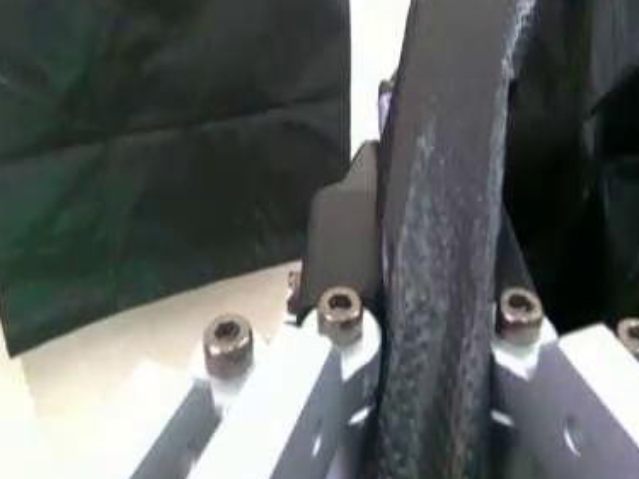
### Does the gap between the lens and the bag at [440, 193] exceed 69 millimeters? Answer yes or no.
yes

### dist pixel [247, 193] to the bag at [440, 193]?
420 millimeters

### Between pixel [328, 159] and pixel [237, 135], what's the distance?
93 millimeters

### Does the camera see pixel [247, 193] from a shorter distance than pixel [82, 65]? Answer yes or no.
no

